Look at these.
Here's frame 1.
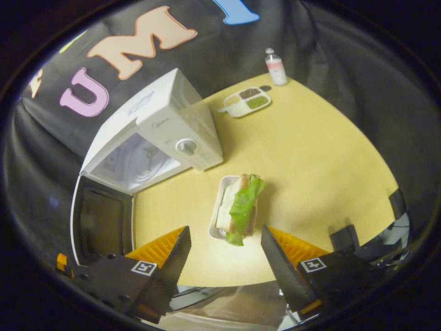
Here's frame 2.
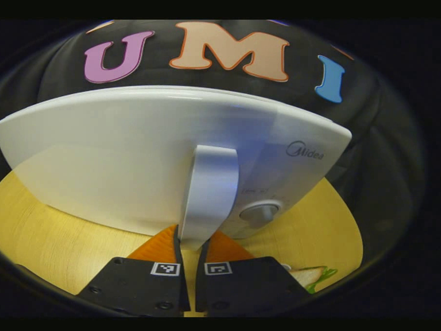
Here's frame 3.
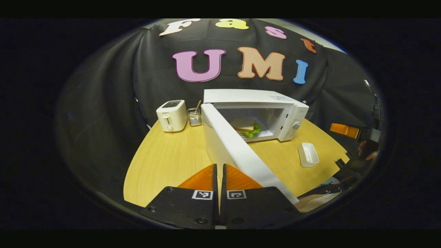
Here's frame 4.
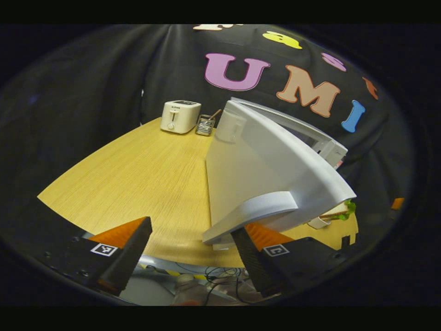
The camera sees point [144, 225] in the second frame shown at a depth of 15.6 centimetres.
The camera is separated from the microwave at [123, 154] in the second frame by 8.4 centimetres.
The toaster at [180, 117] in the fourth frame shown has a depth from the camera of 54.8 centimetres.
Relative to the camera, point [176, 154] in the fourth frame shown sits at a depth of 45.4 centimetres.
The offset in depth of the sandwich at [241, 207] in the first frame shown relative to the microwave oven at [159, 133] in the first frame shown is -5.3 centimetres.
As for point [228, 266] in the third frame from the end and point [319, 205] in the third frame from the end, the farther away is point [319, 205] in the third frame from the end.
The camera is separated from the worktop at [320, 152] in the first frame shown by 29.6 centimetres.
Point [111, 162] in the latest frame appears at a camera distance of 31.6 centimetres.
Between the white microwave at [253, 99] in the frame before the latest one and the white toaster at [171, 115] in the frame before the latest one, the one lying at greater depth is the white toaster.
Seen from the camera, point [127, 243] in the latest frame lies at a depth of 7.3 centimetres.
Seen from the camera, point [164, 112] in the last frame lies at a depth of 54.6 centimetres.
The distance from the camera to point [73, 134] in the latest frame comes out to 34.8 centimetres.
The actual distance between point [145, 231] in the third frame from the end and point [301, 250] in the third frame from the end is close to 27.2 centimetres.
